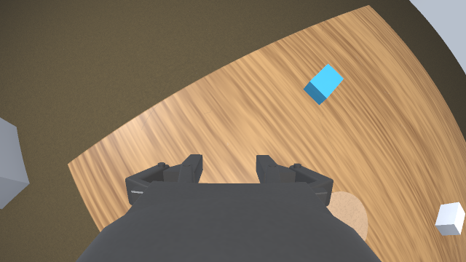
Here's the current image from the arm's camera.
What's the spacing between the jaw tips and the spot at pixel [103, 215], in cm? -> 15.8 cm
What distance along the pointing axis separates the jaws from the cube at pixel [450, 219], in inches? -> 1.1 in
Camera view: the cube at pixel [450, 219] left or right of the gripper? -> right
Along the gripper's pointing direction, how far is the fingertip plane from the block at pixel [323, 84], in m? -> 0.117 m
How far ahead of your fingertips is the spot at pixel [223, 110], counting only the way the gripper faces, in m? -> 0.104 m
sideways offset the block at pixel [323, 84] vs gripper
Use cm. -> 12.3 cm right
